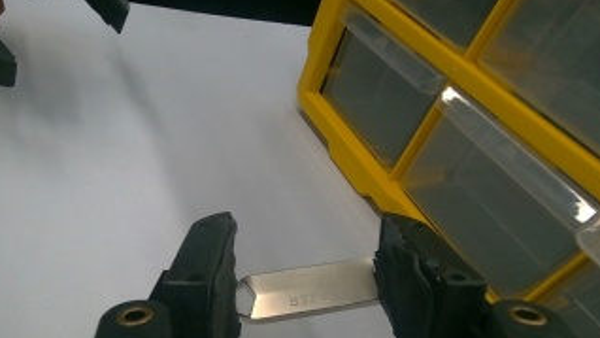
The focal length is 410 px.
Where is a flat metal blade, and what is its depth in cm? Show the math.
Location: (308, 287)
Edges: (237, 300), (375, 279)
Size in pixels = √((375 - 237)² + (300 - 279)²) = 140 px
Real size ≈ 3.2 cm
Depth = focal length × real size / size in pixels = 410 × 3.2 / 140 = 9.4 cm
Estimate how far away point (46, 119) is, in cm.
28.4
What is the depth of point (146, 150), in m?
0.29
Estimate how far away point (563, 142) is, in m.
0.20
